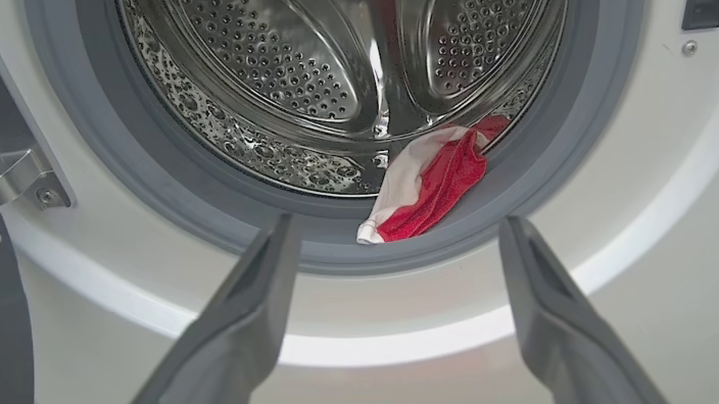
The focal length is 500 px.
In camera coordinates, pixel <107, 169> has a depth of 12 in.
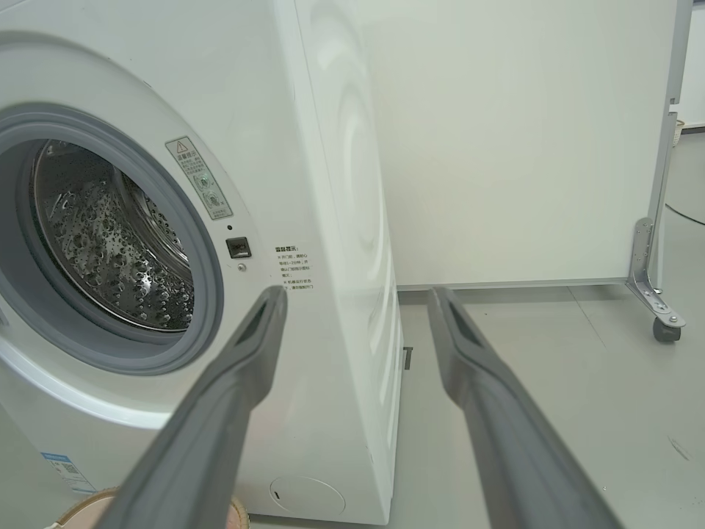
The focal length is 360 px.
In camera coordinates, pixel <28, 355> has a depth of 19 in.
